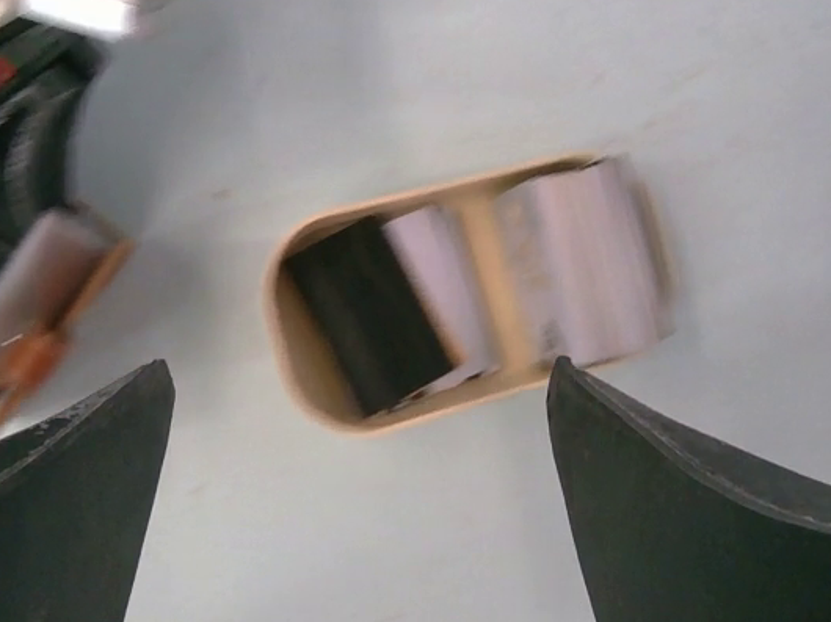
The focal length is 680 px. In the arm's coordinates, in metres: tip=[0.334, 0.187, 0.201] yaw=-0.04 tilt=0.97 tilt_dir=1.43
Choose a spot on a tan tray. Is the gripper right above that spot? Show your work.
Tan tray: pixel (287, 318)
Where the gripper would land: (307, 363)
Gap right in the image ≈ -0.009 m
Gap up in the image ≈ 0.021 m
Image right, in the arm's axes = (cos(yaw), sin(yaw)) = (cos(-0.04), sin(-0.04)) = (0.999, -0.040)
Image up, in the arm's axes = (-sin(yaw), cos(yaw)) = (0.040, 0.999)
Move = gap right × image right + gap up × image up = -0.009 × (0.999, -0.040) + 0.021 × (0.040, 0.999) = (-0.008, 0.021) m
Goal = tip + move = (0.334, 0.187) + (-0.008, 0.021) = (0.326, 0.208) m
Distance to move = √((-0.008)² + 0.021²) = 0.022 m
Lined up (within 0.02 m)? 0.022 ≥ 0.02, so no
